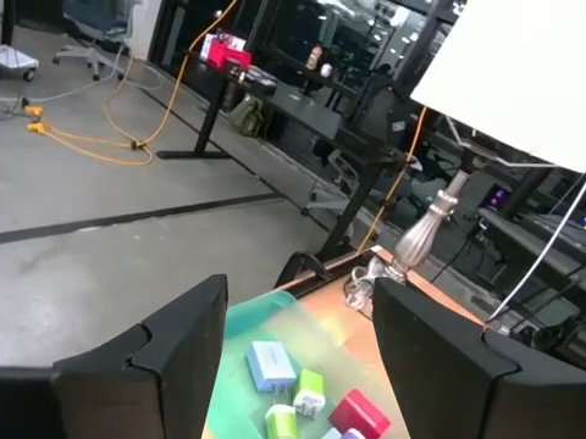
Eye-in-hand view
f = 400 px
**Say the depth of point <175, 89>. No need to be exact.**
406 cm

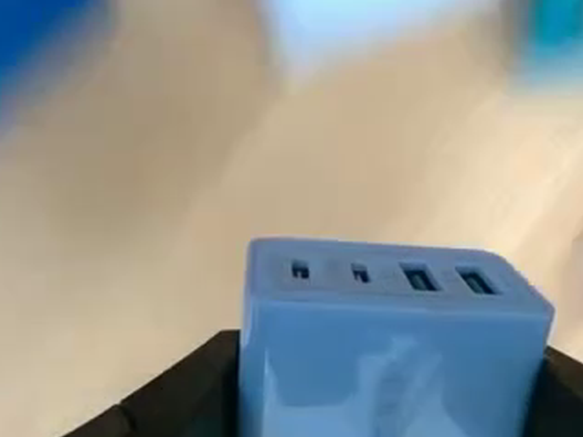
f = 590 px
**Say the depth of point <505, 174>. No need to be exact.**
19 cm

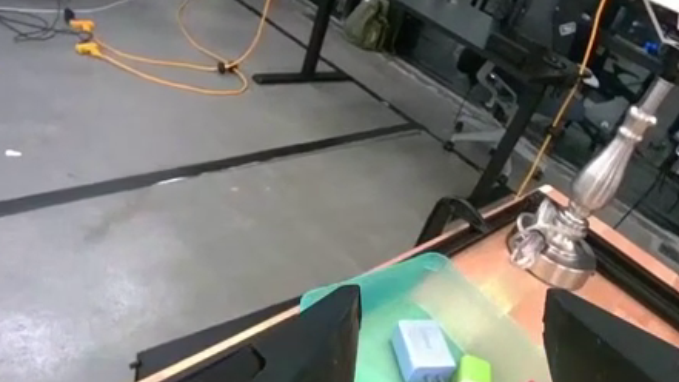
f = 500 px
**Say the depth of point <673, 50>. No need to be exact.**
52 cm

